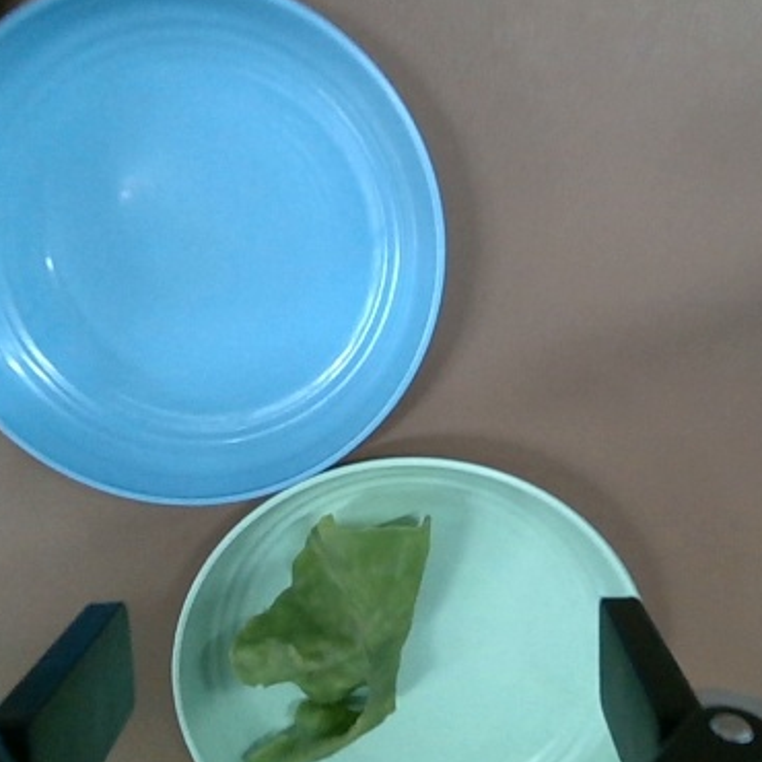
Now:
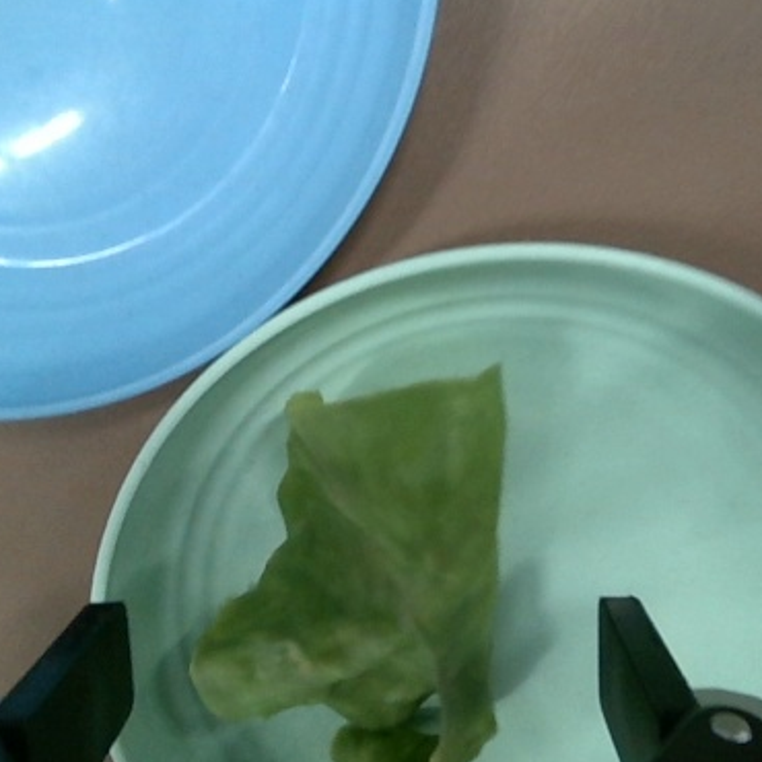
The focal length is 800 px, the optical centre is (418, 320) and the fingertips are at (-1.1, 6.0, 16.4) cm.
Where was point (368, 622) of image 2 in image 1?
[337, 640]
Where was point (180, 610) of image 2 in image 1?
[222, 617]
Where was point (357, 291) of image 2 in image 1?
[362, 469]
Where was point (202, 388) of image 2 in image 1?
[268, 506]
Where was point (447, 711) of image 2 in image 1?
[372, 696]
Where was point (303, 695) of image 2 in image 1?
[292, 676]
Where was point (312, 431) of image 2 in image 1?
[329, 540]
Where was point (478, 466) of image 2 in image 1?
[411, 571]
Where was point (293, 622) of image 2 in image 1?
[293, 634]
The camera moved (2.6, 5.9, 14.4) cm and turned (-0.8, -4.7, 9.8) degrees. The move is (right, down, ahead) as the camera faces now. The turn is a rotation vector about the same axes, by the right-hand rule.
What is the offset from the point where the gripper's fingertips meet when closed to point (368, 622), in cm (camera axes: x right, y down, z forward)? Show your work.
Match in image 1: (337, 640)
Lens distortion: small
Without the rotation = (337, 640) rotated by (0.8, 4.7, -9.8) degrees = (457, 630)
Disparity in x = 457 - 368 = 89 px
Pixels from centre = 457 - 418 = 39 px
Depth = (focal length · move right - pixels from centre · move ahead) / disparity = (800 · 2.6 - 39 · 14.4) / 89 = (2080 - 561.6) / 89 = 1518.4 / 89 = 17.1 cm
Right of the camera = (x - centre x) · depth / focal length = (368 - 418) · 17.1 / 800 = -1.1 cm
Down from the camera = (y - centre y) · depth / focal length = (622 - 320) · 17.1 / 800 = 6.5 cm
Offset = (right, down, depth) - fingertips = (-1.1, 6.5, 17.1) - (-1.1, 6.0, 16.4) = (0.0, 0.5, 0.7) cm
If I closed now, would that point be between the fingertips? maybe
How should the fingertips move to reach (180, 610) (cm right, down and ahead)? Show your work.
Match in image 1: (222, 617)
Lens distortion: small
Without the rotation = (222, 617) rotated by (0.8, 4.7, -9.8) degrees = (342, 623)
Disparity in x = 342 - 180 = 162 px
Pixels from centre = 342 - 418 = -76 px
Depth = (focal length · move right - pixels from centre · move ahead) / disparity = (800 · 2.6 - (-76) · 14.4) / 162 = (2080 - (-1094.4)) / 162 = 3174.4 / 162 = 19.6 cm
Right of the camera = (x - centre x) · depth / focal length = (180 - 418) · 19.6 / 800 = -5.8 cm
Down from the camera = (y - centre y) · depth / focal length = (610 - 320) · 19.6 / 800 = 7.1 cm
Offset = (right, down, depth) - fingertips = (-5.8, 7.1, 19.6) - (-1.1, 6.0, 16.4) = (-4.7, 1.1, 3.2) cm
If I closed now, would that point be between the fingertips? no
